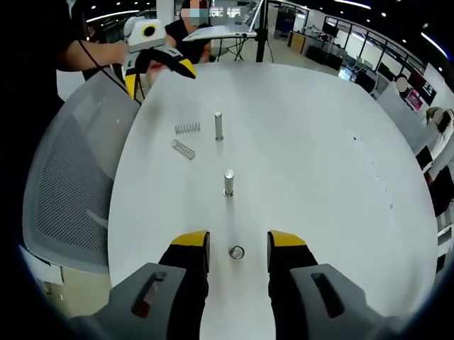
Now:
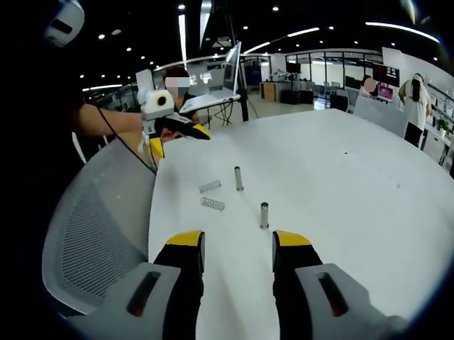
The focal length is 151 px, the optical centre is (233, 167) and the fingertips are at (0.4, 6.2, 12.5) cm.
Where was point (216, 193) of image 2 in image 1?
[192, 137]
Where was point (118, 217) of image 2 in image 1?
[96, 147]
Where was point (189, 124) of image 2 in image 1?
[177, 58]
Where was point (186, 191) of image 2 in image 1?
[164, 127]
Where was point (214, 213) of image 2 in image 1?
[183, 161]
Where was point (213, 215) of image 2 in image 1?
[181, 163]
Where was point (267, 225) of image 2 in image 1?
[231, 193]
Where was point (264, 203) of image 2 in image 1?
[230, 172]
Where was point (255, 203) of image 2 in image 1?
[230, 160]
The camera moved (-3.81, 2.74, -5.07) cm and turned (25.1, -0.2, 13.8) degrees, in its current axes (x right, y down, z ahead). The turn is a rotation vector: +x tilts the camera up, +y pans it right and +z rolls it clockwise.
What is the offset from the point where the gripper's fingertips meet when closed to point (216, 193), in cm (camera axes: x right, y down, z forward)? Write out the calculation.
Same point in image 1: (192, 137)
Lens distortion: too large to triangulate
Estimated depth ≈ 33.4 cm
Right of the camera = (x - centre x) · depth / focal length = (216 - 233) · 33.4 / 151 = -3.8 cm
Down from the camera = (y - centre y) · depth / focal length = (193 - 167) · 33.4 / 151 = 5.8 cm
Offset = (right, down, depth) - fingertips = (-3.8, 5.8, 33.4) - (0.4, 6.2, 12.5) = (-4.2, -0.4, 20.9) cm
Would the fingertips close on that exact spot? no
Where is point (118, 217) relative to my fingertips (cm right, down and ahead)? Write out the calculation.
Same point in image 1: (96, 147)
Lens distortion: too large to triangulate
Estimated depth ≈ 22.8 cm
Right of the camera ≈ -23.5 cm
Down from the camera ≈ 10.3 cm
Offset = (right, down, depth) - fingertips = (-23.5, 10.3, 22.8) - (0.4, 6.2, 12.5) = (-23.9, 4.1, 10.3) cm
Would the fingertips close on that exact spot? no
